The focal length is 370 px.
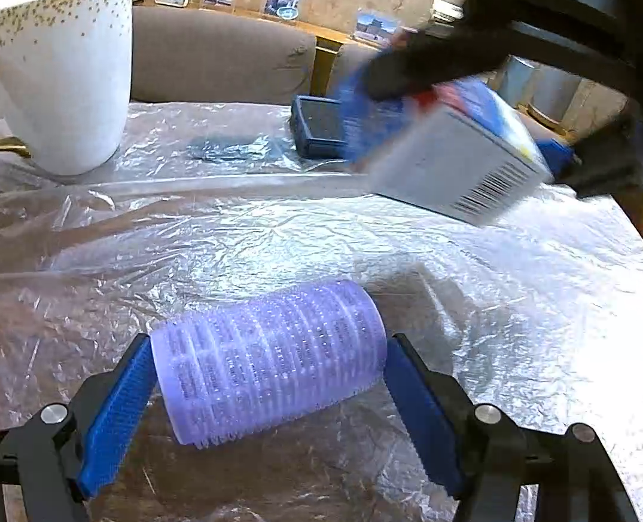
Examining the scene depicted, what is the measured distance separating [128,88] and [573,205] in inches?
15.20

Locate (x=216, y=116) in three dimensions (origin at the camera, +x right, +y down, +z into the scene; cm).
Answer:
(-7.4, -10.6, 24.6)

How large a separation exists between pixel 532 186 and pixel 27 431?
183 millimetres

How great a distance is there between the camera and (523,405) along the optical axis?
0.152 metres

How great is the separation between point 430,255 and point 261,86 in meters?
0.983

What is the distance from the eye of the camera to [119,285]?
0.143 metres

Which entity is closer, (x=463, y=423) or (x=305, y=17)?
(x=463, y=423)

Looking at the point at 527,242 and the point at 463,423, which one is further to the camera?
the point at 527,242

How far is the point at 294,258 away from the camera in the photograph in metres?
0.177

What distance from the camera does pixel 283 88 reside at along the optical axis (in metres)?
0.999

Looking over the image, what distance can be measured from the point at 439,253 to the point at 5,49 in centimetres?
25.0

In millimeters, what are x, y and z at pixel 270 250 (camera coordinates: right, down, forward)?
(-25, -5, 177)

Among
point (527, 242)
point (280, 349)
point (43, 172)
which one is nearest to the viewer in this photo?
point (280, 349)

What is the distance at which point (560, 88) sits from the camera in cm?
91.0

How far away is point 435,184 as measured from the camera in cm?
12.8

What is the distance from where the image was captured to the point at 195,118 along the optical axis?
0.787ft

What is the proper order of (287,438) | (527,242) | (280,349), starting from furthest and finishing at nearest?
(527,242) > (287,438) > (280,349)

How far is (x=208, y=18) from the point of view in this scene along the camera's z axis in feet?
3.021

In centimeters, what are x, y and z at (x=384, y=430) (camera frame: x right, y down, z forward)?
(2.7, 6.7, 13.3)

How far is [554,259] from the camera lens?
23.3 centimetres

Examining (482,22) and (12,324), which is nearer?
(482,22)

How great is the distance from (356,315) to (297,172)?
13.2 centimetres

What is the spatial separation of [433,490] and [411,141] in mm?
129
